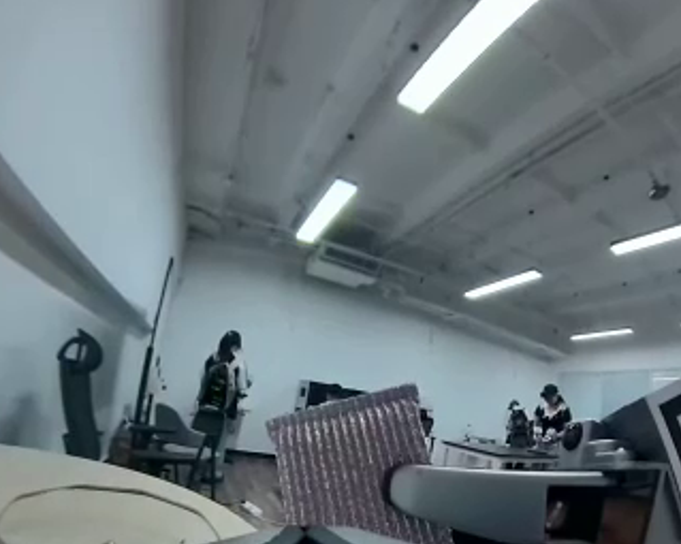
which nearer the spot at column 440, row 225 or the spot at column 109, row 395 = spot at column 109, row 395
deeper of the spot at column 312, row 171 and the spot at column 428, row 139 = spot at column 312, row 171
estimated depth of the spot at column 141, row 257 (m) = 2.3
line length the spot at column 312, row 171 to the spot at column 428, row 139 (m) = 1.2
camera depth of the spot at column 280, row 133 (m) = 3.1
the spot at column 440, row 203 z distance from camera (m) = 3.8
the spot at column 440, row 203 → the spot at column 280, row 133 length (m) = 1.9
